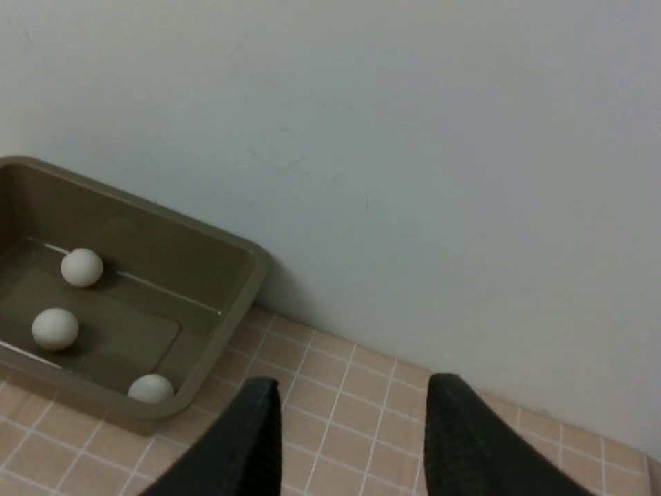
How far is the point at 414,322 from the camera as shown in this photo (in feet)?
2.182

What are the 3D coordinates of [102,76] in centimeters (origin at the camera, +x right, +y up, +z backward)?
(-20.8, 15.6, -57.5)

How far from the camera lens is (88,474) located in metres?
0.524

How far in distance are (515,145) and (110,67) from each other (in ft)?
1.181

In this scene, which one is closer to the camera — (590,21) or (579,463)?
(590,21)

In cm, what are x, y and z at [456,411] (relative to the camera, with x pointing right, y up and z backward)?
(2.0, -2.6, -9.7)

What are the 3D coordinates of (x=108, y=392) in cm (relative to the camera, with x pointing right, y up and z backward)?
(-17.2, -11.2, -48.4)

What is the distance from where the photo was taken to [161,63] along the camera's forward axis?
550mm

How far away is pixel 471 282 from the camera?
0.610 meters

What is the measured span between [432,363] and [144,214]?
1.150 feet

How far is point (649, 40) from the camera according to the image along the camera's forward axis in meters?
0.431

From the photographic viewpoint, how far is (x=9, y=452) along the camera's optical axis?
522 millimetres

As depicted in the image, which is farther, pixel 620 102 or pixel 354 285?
pixel 354 285

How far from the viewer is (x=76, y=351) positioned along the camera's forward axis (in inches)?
23.86

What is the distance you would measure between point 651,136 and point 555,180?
0.251 ft

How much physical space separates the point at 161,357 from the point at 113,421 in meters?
0.086

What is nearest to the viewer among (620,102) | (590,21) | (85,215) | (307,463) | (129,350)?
(590,21)

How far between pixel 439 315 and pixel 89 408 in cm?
34.7

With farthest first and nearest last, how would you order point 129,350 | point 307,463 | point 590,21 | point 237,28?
point 129,350 > point 307,463 > point 237,28 > point 590,21

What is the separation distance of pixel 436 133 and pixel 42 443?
42.5cm

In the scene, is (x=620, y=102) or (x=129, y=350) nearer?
(x=620, y=102)

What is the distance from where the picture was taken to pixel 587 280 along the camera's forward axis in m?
0.570

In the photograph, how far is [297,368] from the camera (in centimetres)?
65.8
